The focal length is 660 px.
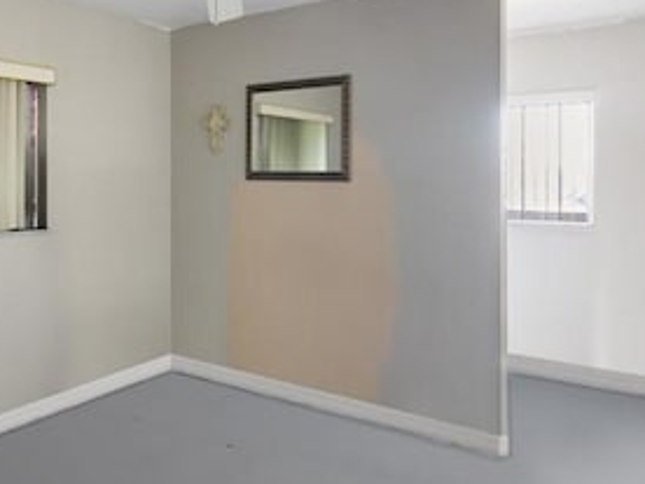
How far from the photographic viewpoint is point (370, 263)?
153 inches

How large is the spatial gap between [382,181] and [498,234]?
0.65 m

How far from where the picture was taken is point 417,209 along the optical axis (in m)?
3.75

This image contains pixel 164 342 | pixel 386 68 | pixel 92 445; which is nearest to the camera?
pixel 92 445

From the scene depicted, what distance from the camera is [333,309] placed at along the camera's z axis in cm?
402

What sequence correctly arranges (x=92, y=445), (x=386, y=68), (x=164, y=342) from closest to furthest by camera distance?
(x=92, y=445) < (x=386, y=68) < (x=164, y=342)

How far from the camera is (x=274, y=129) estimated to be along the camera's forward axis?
415 centimetres

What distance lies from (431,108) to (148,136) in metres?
1.78

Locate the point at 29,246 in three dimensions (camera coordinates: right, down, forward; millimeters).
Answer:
(-1617, 34, 3386)

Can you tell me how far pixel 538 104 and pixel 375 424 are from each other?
100 inches

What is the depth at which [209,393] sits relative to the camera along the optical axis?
4.13m

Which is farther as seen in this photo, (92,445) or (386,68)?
(386,68)

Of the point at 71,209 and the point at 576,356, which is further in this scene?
the point at 576,356

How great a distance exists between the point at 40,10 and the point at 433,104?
7.22 feet

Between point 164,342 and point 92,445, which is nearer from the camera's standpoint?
point 92,445

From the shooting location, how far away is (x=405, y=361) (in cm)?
383

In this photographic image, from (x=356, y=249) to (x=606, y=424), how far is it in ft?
5.28

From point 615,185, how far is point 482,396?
1.91 meters

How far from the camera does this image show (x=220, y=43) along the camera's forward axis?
4.22 metres

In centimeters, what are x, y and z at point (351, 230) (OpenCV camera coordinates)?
(13, -8, 394)

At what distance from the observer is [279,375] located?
4.23 meters

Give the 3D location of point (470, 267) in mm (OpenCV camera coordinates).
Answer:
(700, 113, 3651)

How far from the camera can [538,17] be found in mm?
4529
